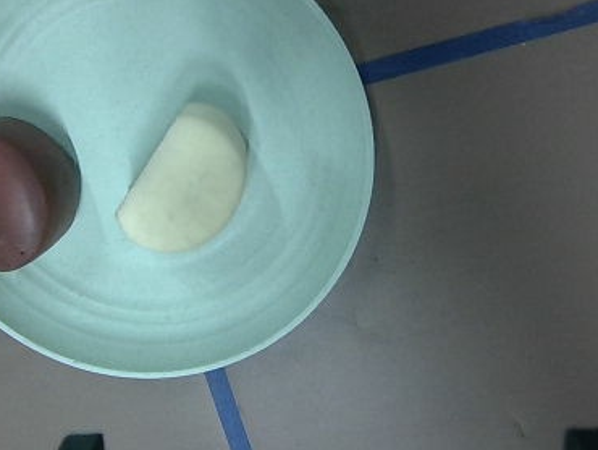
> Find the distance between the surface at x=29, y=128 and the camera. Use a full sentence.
The z-distance from the camera to the surface at x=29, y=128 is 0.32 meters.
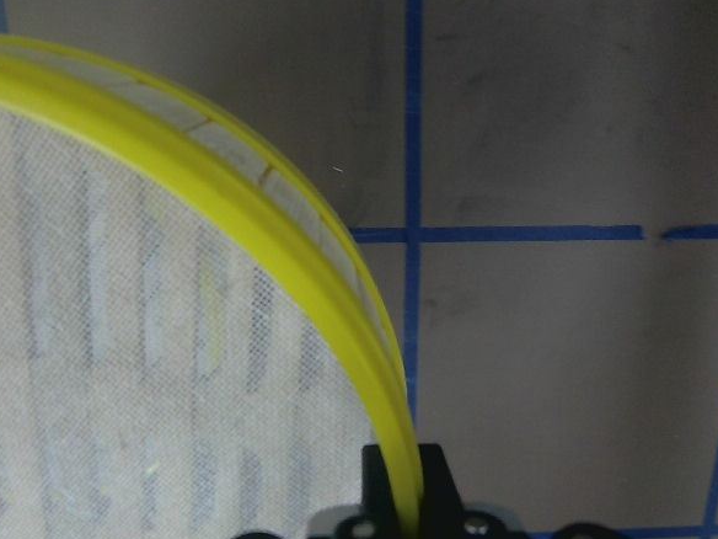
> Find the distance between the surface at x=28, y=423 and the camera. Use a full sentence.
The z-distance from the camera to the surface at x=28, y=423 is 0.15 meters.
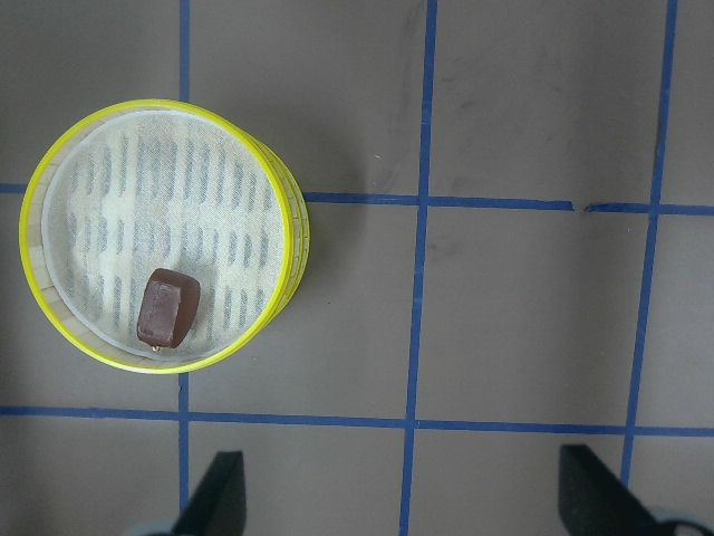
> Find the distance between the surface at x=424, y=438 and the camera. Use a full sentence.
The z-distance from the camera to the surface at x=424, y=438 is 0.56 meters.
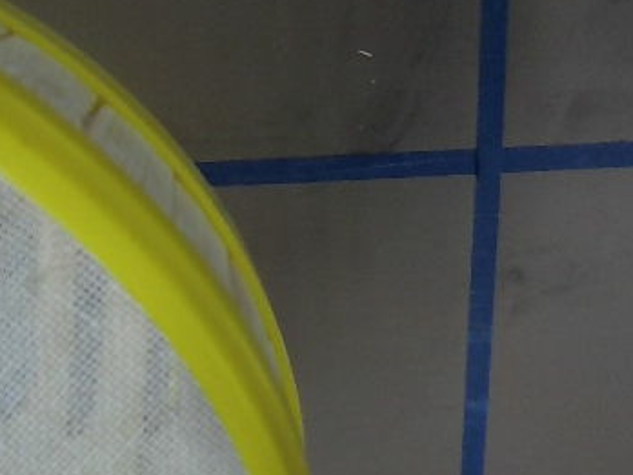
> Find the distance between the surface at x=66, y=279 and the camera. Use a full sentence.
The z-distance from the camera to the surface at x=66, y=279 is 0.13 meters.
